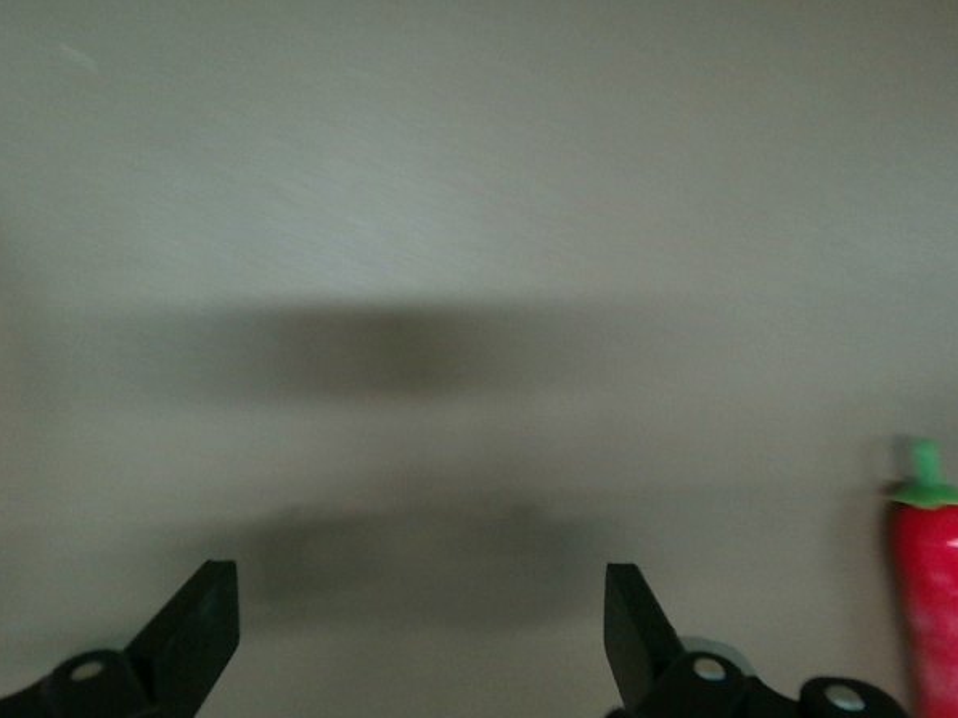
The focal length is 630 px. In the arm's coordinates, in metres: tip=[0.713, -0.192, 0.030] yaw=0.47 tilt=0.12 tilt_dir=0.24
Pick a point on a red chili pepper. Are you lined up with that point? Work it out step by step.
Red chili pepper: pixel (931, 518)
Going straight down, the gripper lands at: (417, 519)
Gap right in the image ~ 0.171 m
Gap up in the image ~ -0.006 m
Image right, in the arm's axes = (cos(yaw), sin(yaw)) = (cos(0.47), sin(0.47)) = (0.892, 0.453)
Image up, in the arm's axes = (-sin(yaw), cos(yaw)) = (-0.453, 0.892)
Move = gap right * image right + gap up * image up = 0.171 * (0.892, 0.453) + (-0.006) * (-0.453, 0.892) = (0.155, 0.072) m
Target = tip + move = (0.713, -0.192) + (0.155, 0.072) = (0.868, -0.120) m
Length of the move = sqrt(0.155**2 + 0.072**2) = 0.171 m
Lined up (within 0.02 m)? 0.171 >= 0.02, so no
